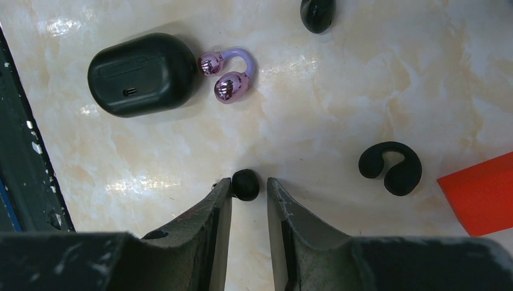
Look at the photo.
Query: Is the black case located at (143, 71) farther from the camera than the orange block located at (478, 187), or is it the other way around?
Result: The black case
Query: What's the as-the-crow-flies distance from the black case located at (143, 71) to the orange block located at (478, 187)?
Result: 16 centimetres
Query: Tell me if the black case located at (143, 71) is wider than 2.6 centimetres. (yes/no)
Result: Yes
